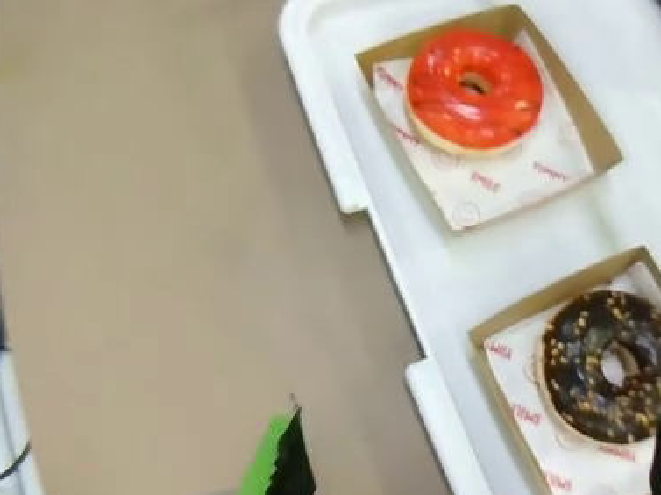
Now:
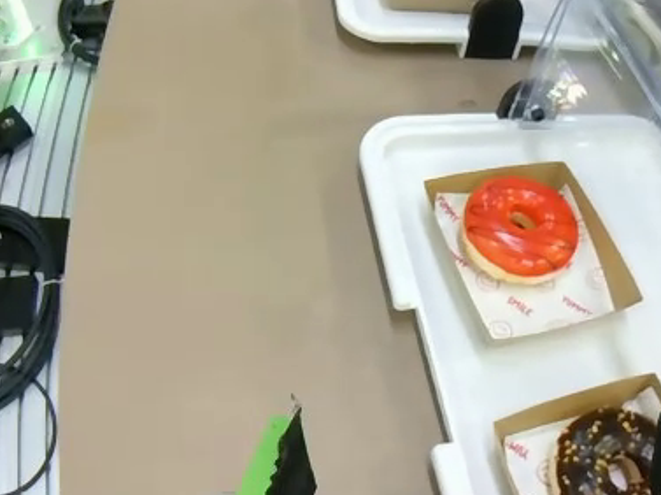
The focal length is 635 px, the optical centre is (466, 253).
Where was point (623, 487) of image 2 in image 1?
[619, 382]
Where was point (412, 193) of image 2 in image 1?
[347, 69]
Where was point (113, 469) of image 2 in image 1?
[83, 448]
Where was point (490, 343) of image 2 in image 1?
[456, 232]
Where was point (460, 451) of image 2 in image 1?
[436, 368]
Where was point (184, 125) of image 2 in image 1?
[88, 43]
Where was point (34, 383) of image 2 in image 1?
[3, 350]
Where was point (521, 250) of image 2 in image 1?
[478, 118]
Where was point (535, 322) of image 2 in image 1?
[505, 197]
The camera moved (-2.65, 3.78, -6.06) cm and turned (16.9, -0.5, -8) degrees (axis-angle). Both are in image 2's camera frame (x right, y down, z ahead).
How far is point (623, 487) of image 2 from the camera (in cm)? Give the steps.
Match in image 1: (619, 382)
Lens distortion: too large to triangulate
Depth ≈ 37.6 cm
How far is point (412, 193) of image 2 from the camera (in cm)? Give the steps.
Match in image 1: (347, 69)
Lens distortion: too large to triangulate
Depth ≈ 50.1 cm
